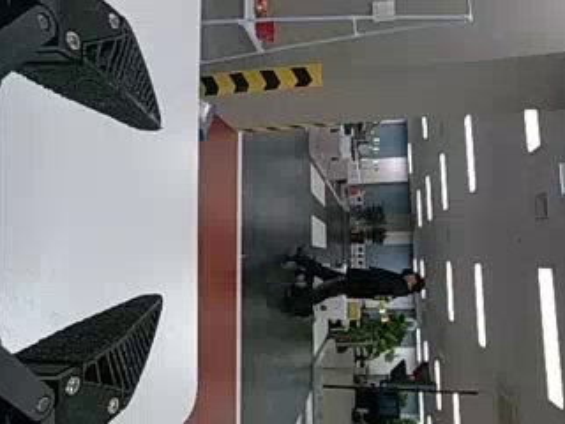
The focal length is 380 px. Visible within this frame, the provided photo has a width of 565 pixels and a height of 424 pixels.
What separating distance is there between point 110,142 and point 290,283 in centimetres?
464.8

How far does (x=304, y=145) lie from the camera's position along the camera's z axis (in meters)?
6.37

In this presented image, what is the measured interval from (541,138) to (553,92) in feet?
4.82

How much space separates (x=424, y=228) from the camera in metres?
9.72

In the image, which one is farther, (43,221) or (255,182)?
(255,182)

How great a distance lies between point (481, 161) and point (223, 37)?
4695mm

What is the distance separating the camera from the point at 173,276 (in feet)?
1.65

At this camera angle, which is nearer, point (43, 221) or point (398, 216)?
point (43, 221)

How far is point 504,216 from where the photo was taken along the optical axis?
464.6cm

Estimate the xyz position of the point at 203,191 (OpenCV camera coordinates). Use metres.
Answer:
(-0.503, -0.132, 2.516)

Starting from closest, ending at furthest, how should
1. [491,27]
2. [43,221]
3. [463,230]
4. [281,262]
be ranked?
1. [43,221]
2. [491,27]
3. [281,262]
4. [463,230]

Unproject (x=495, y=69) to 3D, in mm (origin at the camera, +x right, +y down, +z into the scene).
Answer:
(1184, -792, 2043)

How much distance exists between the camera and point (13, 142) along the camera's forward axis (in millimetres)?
294

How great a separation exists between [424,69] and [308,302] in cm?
359.7

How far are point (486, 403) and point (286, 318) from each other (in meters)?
3.51

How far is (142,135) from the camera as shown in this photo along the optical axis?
1.492 ft

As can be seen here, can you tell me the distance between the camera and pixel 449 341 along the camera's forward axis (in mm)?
8229

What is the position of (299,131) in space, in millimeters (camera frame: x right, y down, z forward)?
(268, -1249, 5955)

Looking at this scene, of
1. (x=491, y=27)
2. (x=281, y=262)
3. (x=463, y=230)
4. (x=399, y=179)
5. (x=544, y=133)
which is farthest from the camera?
(x=399, y=179)

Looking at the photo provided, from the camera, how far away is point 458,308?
736.7 centimetres

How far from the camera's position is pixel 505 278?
4.62m

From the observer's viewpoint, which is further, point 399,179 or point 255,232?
point 399,179

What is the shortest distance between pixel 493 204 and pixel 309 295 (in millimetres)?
2808
